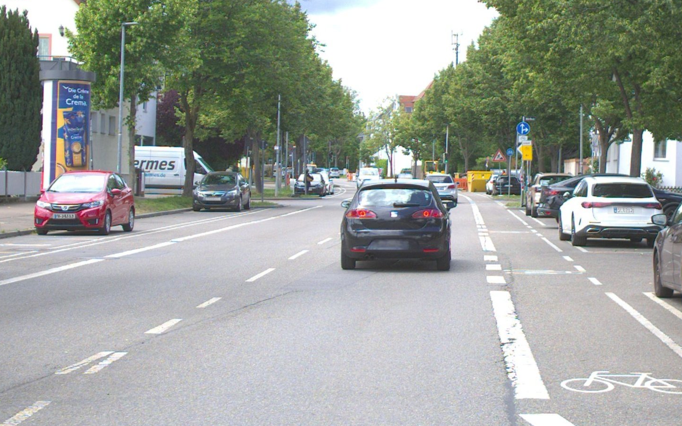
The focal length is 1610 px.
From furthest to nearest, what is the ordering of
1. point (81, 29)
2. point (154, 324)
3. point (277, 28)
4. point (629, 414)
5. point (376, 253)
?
point (277, 28)
point (81, 29)
point (376, 253)
point (154, 324)
point (629, 414)

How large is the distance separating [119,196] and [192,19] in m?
17.9

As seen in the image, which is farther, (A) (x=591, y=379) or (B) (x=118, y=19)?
(B) (x=118, y=19)

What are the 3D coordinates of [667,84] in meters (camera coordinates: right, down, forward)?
(9.94, -3.90, 48.98)

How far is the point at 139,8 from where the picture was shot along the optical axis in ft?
179

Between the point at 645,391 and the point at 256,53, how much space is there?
5296 centimetres

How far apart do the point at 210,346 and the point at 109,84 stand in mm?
40666

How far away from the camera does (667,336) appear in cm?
1578

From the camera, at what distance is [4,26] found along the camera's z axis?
5563cm

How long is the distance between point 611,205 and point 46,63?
1099 inches

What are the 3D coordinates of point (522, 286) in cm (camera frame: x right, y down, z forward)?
(255, 103, 2268)

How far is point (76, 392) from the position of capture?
11.4 m

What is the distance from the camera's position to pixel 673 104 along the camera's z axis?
1968 inches

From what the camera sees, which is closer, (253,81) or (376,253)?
(376,253)

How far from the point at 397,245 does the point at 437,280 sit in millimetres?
1045

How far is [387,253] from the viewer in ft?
80.3

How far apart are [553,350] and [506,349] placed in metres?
0.41

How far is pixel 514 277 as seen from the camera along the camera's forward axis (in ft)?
80.9

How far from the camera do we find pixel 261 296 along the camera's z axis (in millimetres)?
20043

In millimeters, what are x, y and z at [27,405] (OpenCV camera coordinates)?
(-2086, 1278, 10802)

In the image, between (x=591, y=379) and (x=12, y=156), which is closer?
(x=591, y=379)

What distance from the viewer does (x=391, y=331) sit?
52.7ft

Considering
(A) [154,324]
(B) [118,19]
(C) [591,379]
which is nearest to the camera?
(C) [591,379]
